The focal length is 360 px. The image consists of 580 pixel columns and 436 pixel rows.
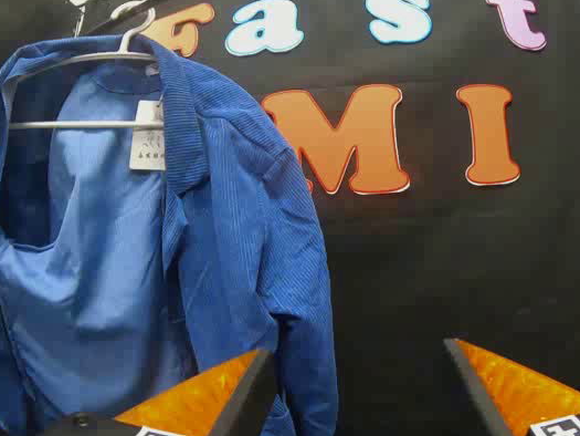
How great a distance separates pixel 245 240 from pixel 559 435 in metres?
0.324

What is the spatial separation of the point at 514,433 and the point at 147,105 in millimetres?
460

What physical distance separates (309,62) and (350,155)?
1.080 ft

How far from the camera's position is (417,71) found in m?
0.837

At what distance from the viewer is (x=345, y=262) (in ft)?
2.948

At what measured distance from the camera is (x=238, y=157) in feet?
1.282

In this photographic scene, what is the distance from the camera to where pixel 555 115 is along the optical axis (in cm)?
75.3

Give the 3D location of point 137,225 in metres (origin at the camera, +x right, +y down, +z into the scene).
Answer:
(-0.176, 0.011, 0.379)

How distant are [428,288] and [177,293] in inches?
27.03

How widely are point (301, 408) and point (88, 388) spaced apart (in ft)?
0.901

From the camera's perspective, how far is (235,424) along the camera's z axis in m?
0.091

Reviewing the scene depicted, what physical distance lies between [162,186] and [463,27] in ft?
3.158

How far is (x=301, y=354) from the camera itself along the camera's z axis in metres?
0.384

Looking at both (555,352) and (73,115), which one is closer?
(73,115)

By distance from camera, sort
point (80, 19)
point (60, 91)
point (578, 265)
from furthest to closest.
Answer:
point (80, 19) > point (578, 265) > point (60, 91)

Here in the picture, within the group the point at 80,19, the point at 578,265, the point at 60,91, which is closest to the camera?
the point at 60,91

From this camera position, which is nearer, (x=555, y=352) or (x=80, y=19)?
(x=555, y=352)

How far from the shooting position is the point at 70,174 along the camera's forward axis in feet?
1.100

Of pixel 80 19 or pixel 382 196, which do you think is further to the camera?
pixel 80 19

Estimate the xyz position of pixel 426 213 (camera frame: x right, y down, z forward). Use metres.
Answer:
(0.347, -0.012, 0.849)

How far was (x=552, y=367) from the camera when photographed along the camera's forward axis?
0.812 meters

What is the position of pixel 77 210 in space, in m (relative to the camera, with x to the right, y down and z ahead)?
(-0.226, -0.005, 0.326)

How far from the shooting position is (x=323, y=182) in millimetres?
888
